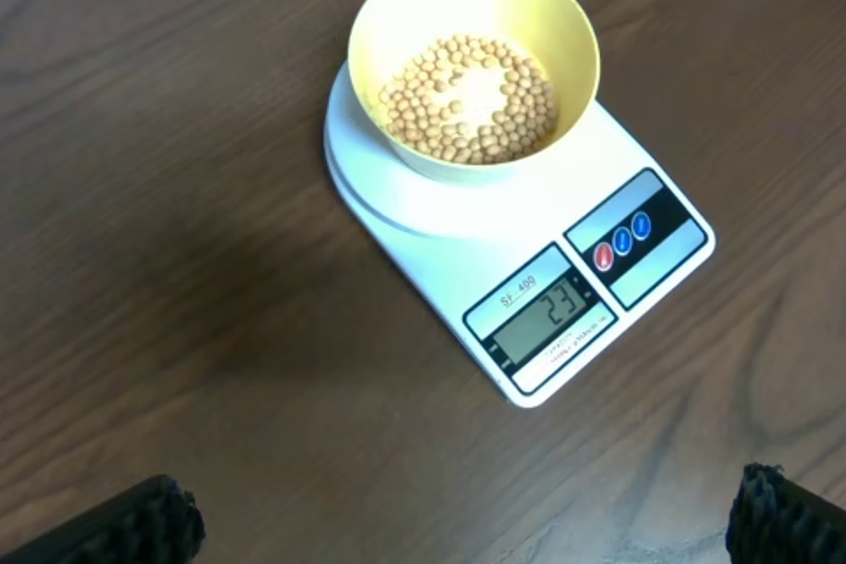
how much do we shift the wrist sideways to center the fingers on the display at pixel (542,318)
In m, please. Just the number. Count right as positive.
0.040
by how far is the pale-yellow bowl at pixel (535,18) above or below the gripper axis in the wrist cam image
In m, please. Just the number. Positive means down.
-0.077
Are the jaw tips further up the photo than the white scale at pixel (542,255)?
no
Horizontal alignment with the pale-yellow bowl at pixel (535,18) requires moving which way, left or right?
right
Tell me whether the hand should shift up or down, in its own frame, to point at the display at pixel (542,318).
down
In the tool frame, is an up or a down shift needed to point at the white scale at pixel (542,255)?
down
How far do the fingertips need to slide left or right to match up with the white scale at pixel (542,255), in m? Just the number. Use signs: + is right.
0.041
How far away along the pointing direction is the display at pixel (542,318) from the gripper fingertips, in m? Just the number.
0.200
